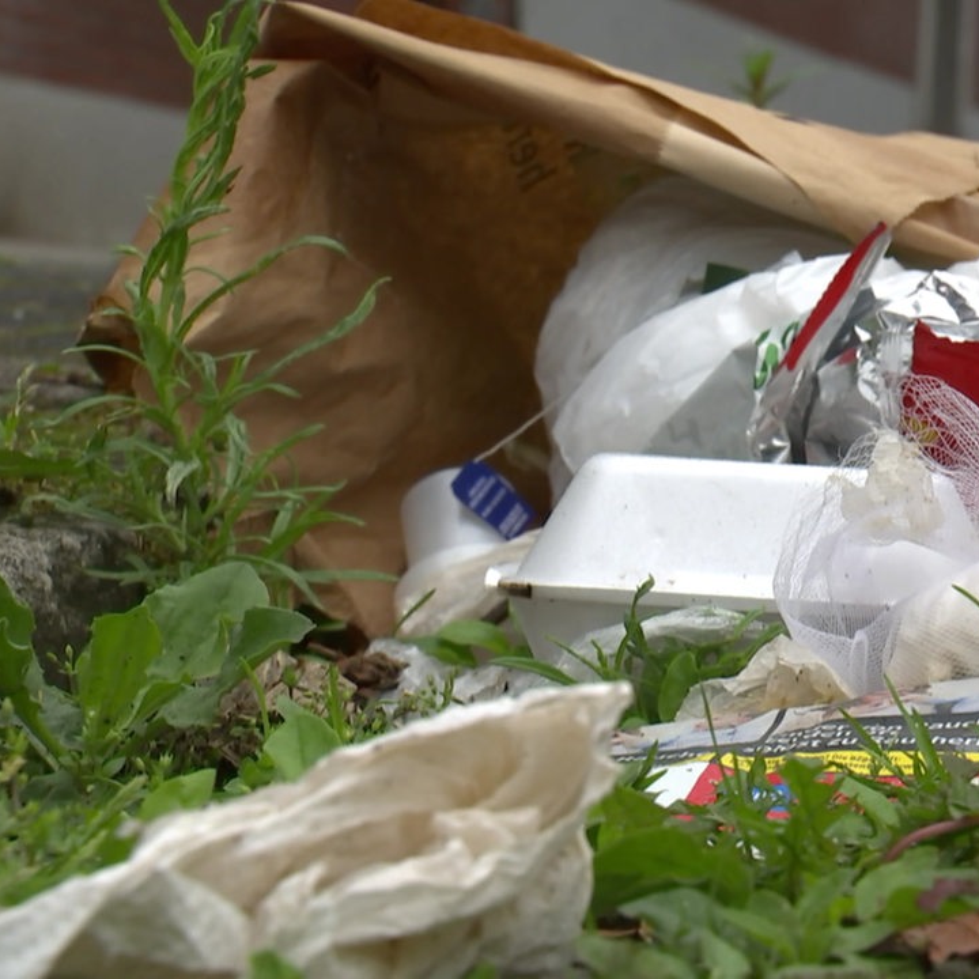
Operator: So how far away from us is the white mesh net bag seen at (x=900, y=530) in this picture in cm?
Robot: 101.7
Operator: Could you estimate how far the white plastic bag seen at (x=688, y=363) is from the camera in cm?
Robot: 117.5
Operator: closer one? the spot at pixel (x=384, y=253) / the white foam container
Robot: white foam container
